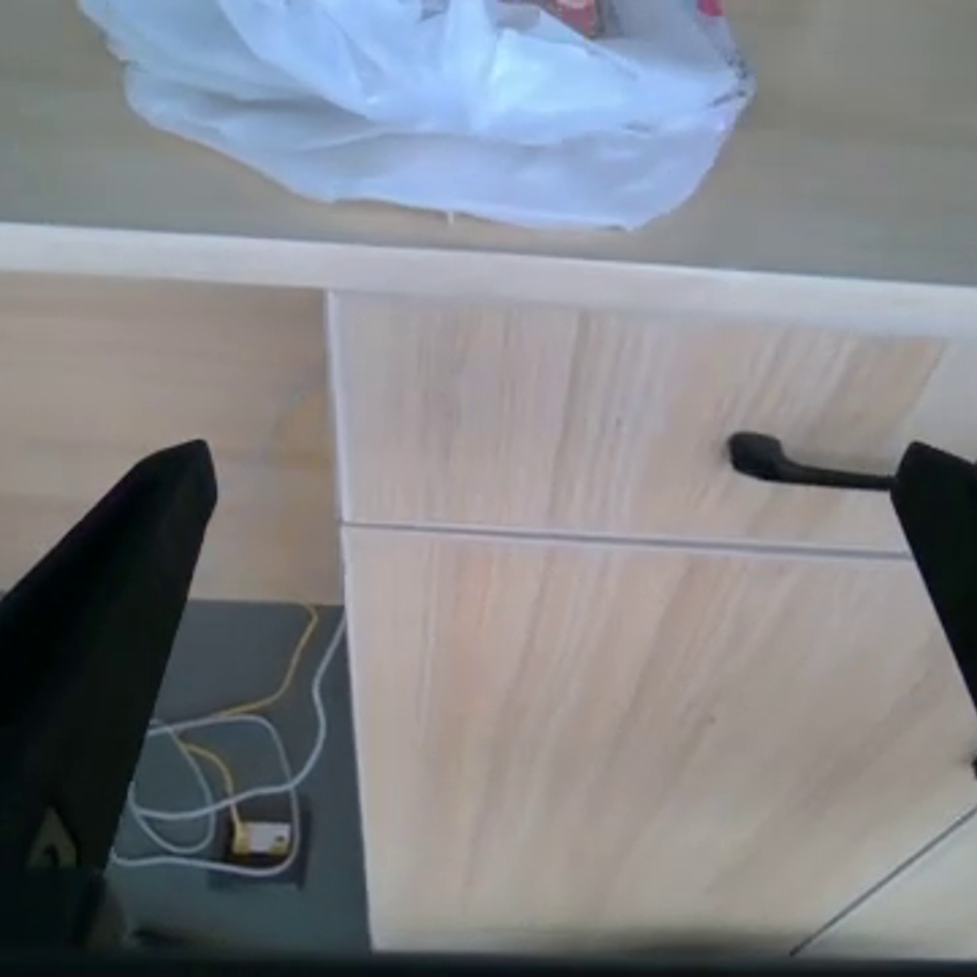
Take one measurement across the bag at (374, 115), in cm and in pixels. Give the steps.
True size ≈ 21.5 cm
Opposite edges: (139, 115), (739, 115)
Size in the image = 739 - 139 = 600 px
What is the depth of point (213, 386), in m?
0.933
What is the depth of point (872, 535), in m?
0.389
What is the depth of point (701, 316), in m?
0.301
